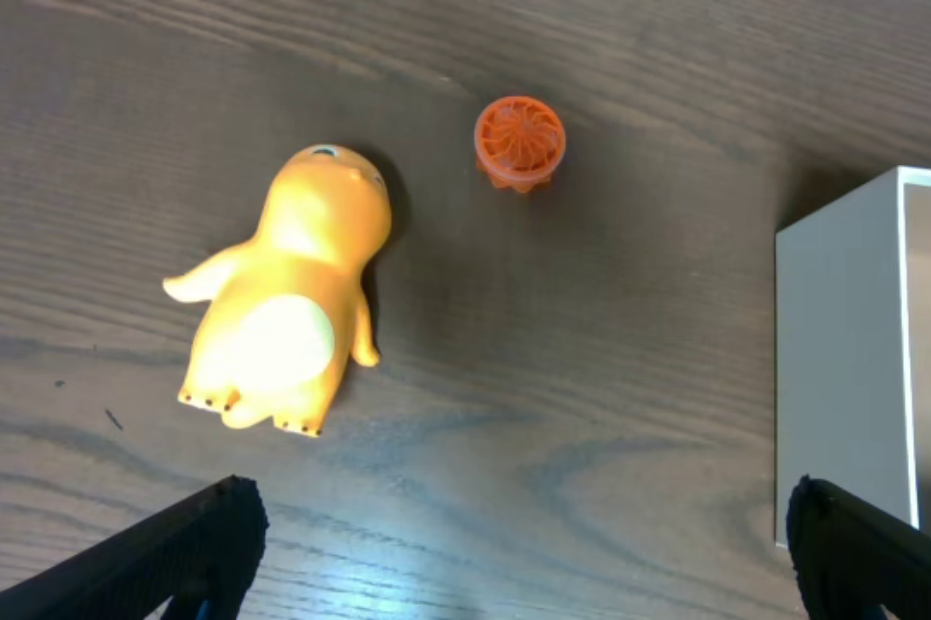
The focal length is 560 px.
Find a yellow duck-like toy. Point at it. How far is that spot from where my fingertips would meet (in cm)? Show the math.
Where the fingertips would meet: pixel (514, 510), depth ≈ 9.5 cm
Yellow duck-like toy: pixel (283, 328), depth ≈ 24.1 cm
Ahead = object depth - fingertip depth = 24.1 - 9.5 = 14.6 cm
Right of the fingertips ≈ -10.1 cm
Down from the fingertips ≈ -2.7 cm
Total distance = √(ahead² + right² + down²) = √(14.6² + (-10.1)² + (-2.7)²) = 18.0 cm
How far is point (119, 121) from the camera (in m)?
0.312
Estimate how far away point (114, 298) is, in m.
0.294
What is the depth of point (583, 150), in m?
0.344
